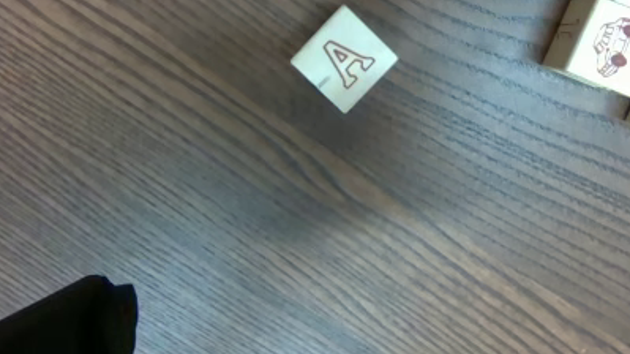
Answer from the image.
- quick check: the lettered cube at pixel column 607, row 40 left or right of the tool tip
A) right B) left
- A
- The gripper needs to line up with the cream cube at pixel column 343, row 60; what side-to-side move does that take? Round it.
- 1 cm left
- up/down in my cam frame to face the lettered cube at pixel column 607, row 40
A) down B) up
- B
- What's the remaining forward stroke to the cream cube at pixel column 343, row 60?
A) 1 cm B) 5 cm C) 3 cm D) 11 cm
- D
